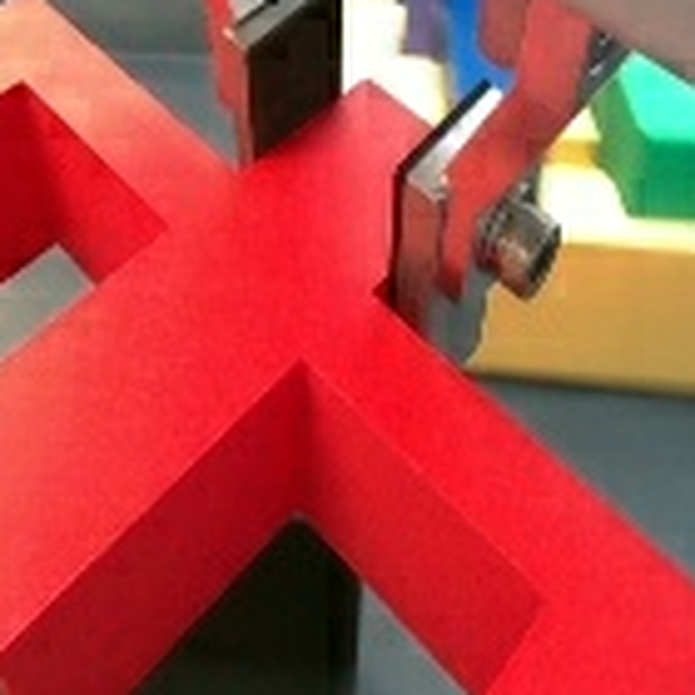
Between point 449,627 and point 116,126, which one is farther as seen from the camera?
point 116,126

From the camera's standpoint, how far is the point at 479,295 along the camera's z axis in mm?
131

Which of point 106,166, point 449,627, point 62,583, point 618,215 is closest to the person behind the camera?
point 62,583

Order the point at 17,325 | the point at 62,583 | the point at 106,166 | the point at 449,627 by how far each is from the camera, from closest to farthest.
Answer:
1. the point at 62,583
2. the point at 449,627
3. the point at 106,166
4. the point at 17,325

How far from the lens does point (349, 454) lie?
11.7 centimetres

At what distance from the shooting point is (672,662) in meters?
0.094

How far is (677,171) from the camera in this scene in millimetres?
314

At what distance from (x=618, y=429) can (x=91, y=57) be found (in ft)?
0.809

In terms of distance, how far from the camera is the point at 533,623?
96mm

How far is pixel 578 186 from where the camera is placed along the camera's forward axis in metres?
0.342

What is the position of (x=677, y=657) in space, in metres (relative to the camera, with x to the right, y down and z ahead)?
(0.041, 0.029, 0.094)

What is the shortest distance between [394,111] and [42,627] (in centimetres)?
9.4

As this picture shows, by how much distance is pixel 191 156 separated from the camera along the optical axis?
138 mm

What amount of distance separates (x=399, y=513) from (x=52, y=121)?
86mm

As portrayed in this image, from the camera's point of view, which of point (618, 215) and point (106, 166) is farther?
point (618, 215)

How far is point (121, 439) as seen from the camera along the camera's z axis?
105mm

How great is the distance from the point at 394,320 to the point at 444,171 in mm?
18

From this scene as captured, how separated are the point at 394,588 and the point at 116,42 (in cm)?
55.0

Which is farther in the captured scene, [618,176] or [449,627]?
[618,176]

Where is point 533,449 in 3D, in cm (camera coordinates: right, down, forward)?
(2.6, 1.1, 11.0)

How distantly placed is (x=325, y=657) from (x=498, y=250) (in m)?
0.145

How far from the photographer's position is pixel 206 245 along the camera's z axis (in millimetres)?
126

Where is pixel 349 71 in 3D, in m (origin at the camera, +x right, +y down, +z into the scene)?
(0.001, -0.109, 0.427)
